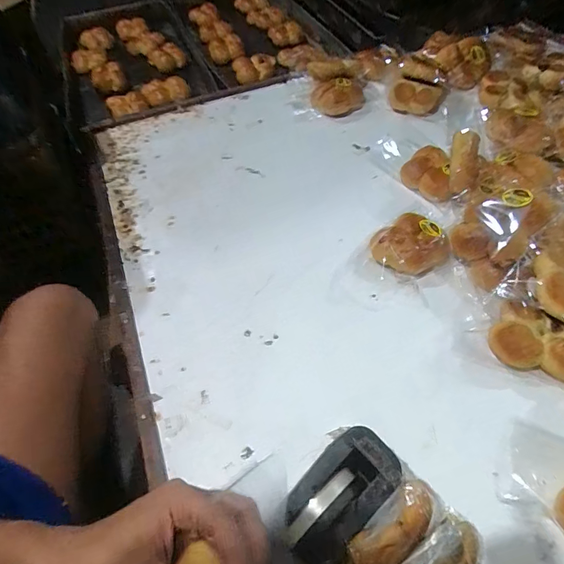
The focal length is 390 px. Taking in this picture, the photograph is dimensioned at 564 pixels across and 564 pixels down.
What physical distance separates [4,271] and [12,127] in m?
0.340

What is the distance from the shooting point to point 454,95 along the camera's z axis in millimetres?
911

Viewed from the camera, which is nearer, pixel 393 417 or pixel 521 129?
pixel 393 417

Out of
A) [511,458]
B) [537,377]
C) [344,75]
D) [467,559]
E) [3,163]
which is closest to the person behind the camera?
[467,559]

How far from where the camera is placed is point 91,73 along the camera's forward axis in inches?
47.04

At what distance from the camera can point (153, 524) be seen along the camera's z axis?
22.9cm

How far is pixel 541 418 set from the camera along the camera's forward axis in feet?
1.625

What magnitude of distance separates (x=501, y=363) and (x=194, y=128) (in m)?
0.771

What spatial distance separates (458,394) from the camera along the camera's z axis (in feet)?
1.714

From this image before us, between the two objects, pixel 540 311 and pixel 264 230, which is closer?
pixel 540 311

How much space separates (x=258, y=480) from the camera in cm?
49.3

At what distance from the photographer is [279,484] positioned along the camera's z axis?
49.1 centimetres

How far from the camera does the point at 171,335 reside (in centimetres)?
60.4

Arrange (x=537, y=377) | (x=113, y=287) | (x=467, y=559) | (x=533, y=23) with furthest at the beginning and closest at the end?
1. (x=533, y=23)
2. (x=113, y=287)
3. (x=537, y=377)
4. (x=467, y=559)

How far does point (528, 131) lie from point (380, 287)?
412 millimetres

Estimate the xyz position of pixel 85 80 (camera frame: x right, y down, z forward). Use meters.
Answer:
(-0.620, -0.638, 1.229)

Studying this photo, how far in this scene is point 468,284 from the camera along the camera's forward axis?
1.938ft

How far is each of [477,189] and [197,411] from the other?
1.857 ft

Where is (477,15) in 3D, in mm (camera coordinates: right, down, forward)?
(540, -740, 1060)

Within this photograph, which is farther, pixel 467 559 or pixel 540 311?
pixel 540 311

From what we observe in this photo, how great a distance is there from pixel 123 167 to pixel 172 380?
19.15 inches

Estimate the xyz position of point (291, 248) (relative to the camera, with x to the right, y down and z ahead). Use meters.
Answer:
(0.016, -0.058, 0.669)

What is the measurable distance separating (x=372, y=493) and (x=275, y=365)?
0.226 metres
